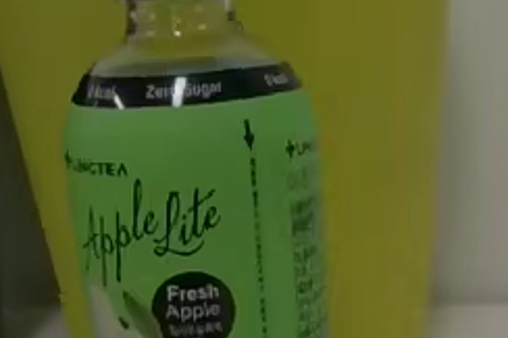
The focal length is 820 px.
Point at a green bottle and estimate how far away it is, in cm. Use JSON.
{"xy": [194, 182], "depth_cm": 17.6}
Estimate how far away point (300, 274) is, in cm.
19.7
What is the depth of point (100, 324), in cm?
19.5
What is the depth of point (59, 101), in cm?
28.1
